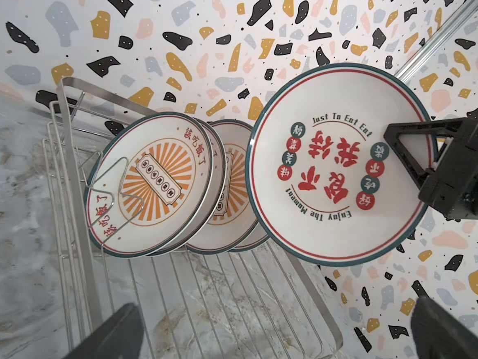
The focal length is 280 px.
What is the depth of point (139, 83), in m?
0.497
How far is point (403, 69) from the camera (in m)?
0.830
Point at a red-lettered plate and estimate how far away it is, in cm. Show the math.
Pixel: (331, 165)
Edges: (335, 65), (335, 265)
Size in the image = 265 - 65 = 200 px
Actual size ≈ 19.2 cm
Depth = focal length * actual size / size in the image = 280 * 19.2 / 200 = 26.9 cm
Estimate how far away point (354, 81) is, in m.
0.286
